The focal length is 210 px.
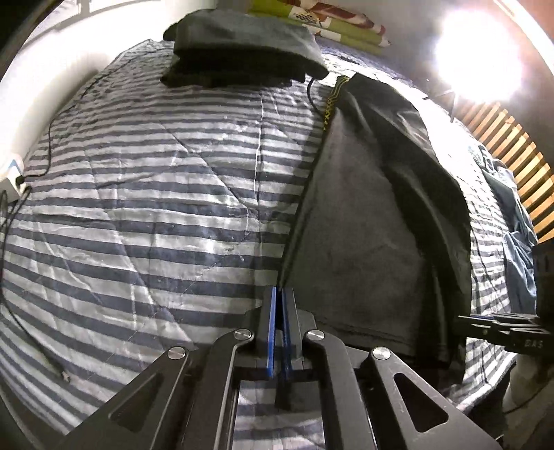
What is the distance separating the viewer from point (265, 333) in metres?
0.086

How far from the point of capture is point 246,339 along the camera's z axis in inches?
3.18

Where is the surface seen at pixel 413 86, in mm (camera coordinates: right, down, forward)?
(652, -714, 673)

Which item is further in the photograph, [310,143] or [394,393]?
[310,143]

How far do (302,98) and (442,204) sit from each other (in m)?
0.261

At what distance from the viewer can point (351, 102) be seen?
273 millimetres

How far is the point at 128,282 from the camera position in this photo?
0.132m

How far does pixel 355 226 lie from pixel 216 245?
4.70 inches

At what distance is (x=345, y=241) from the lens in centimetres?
17.3

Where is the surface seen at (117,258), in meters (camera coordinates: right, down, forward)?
(-0.132, 0.019, 0.138)

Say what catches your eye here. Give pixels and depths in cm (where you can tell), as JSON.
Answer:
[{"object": "quilt", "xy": [144, 194], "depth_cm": 16.8}, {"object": "thin black cable", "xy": [50, 151]}, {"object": "white plug block", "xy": [14, 179]}, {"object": "dark pants", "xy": [374, 222], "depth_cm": 18.6}]

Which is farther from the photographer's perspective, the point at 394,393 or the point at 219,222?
the point at 219,222

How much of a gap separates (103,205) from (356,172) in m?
0.263

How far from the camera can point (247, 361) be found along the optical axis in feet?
0.231

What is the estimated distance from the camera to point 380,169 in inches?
8.88

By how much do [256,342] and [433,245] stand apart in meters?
0.193

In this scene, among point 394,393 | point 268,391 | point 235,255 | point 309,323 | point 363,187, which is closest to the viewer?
point 394,393

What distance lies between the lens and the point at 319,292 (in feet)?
0.509
